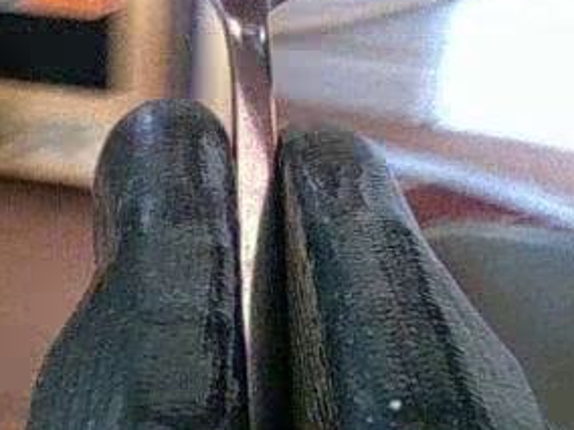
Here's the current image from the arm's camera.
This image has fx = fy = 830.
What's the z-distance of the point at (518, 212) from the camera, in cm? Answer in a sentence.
From the lens, the point at (518, 212) is about 41.7 centimeters away.

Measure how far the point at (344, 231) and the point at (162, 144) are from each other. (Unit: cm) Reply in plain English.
Straight-line distance, the point at (344, 231) to the point at (162, 144): 2.5 centimeters.

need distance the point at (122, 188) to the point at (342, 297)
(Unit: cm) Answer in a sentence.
Measured point to point, the point at (122, 188) and the point at (342, 297) are 2.7 centimeters apart.

